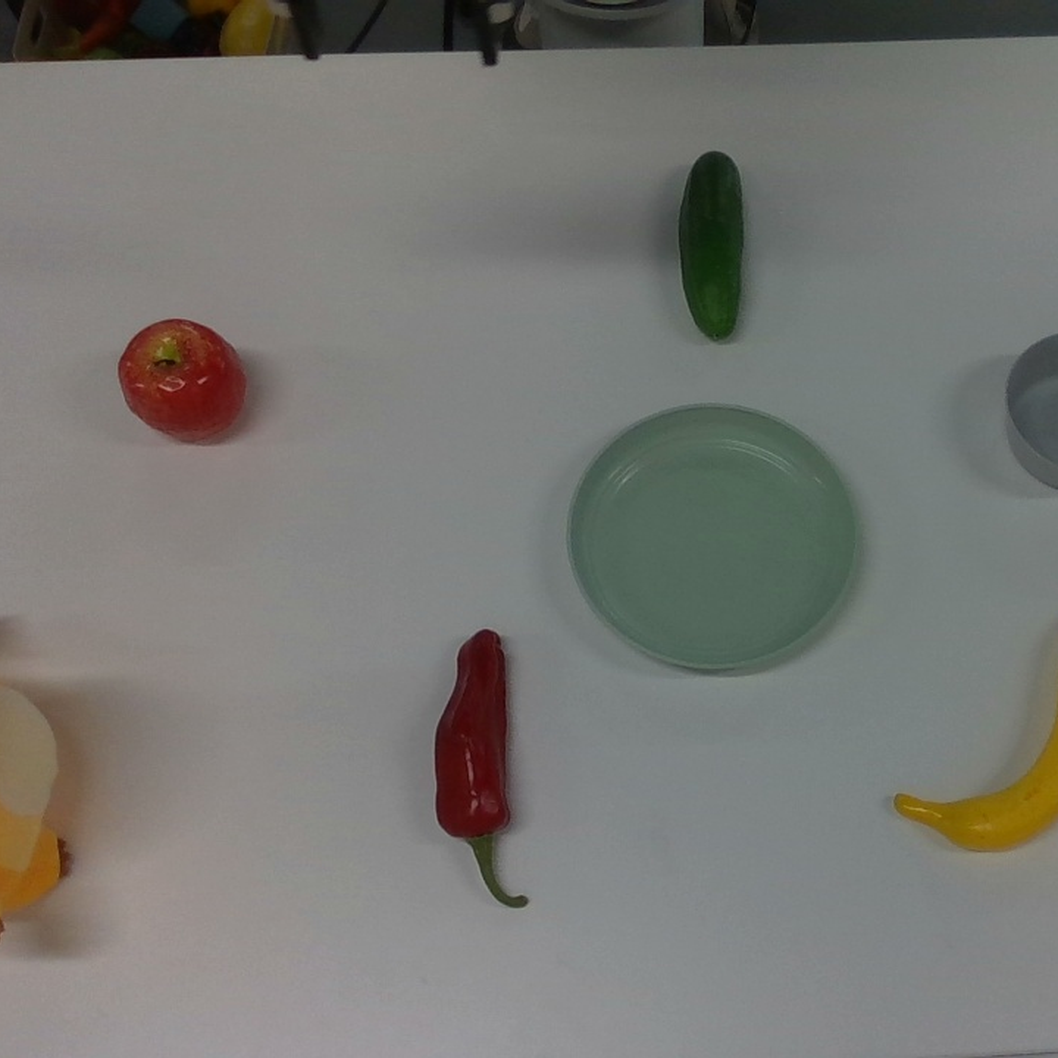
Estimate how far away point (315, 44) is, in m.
0.68
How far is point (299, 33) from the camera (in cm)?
66.5
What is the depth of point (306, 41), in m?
0.67
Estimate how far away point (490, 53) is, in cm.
67.0
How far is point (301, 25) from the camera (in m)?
0.66
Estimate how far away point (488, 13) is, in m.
0.65
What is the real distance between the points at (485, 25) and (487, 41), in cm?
1.1
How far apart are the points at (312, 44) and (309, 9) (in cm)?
1.7
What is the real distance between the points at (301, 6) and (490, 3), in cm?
9.7
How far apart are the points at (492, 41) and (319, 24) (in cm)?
9.4
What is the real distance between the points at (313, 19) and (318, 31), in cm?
0.8
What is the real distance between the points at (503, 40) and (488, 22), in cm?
1.2
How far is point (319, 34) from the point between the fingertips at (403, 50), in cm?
4.4
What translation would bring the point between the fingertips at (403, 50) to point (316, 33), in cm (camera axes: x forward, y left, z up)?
-0.7, 4.3, 0.7
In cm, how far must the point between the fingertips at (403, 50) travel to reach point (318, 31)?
4.5
